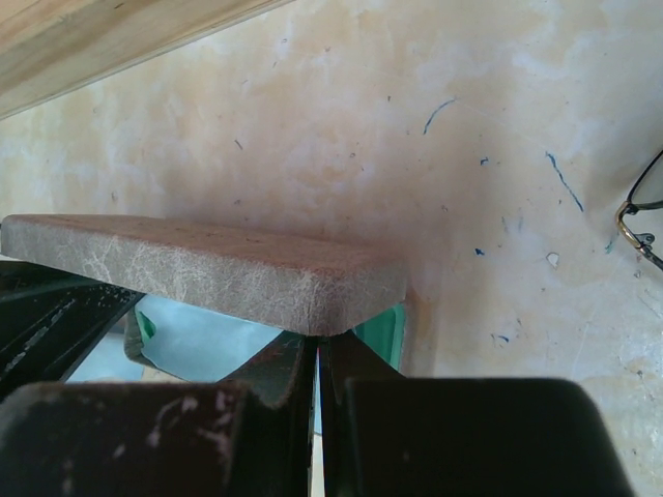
Please report the distance between the lens and pixel (631,383). Approx. 137 mm
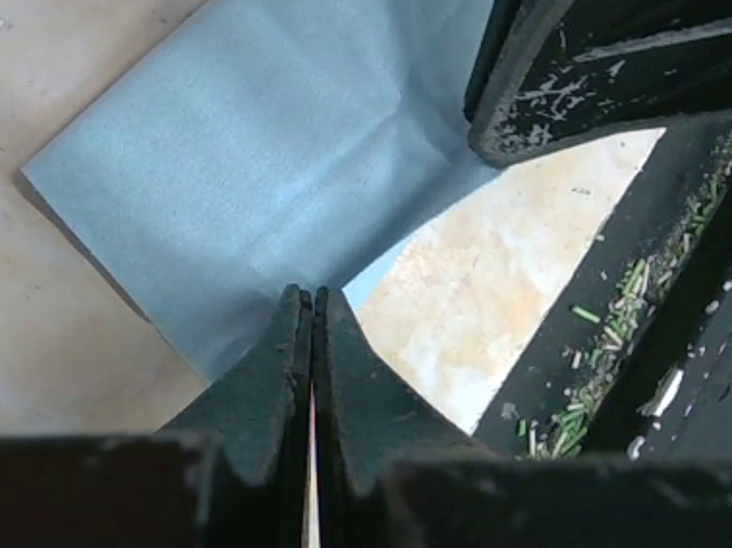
Please report the distance between the lens and pixel (499,274). Approx. 182 mm
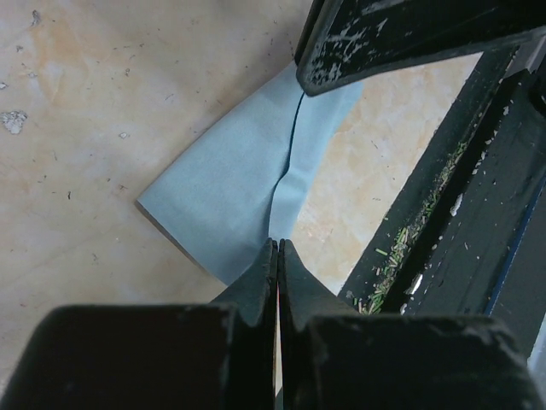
Please report the distance between the lens and pixel (159,135). Approx. 149 mm
